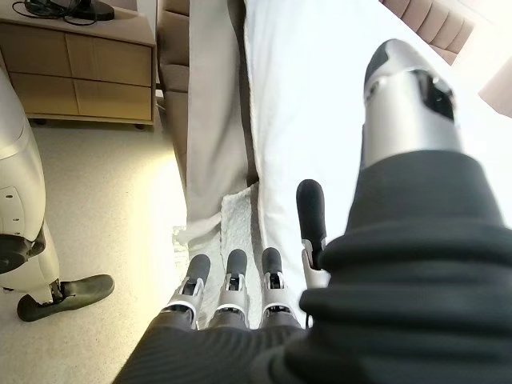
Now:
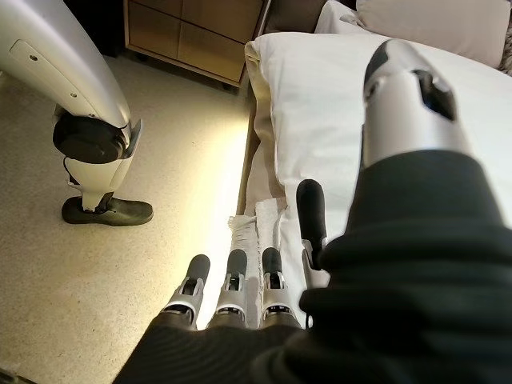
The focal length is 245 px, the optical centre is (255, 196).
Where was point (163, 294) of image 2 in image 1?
hidden
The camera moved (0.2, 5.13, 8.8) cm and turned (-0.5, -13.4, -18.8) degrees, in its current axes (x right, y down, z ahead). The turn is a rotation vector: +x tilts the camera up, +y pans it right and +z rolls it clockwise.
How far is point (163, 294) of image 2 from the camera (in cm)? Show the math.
Match in image 1: hidden, so can't triangulate
Depth ≈ 52.6 cm
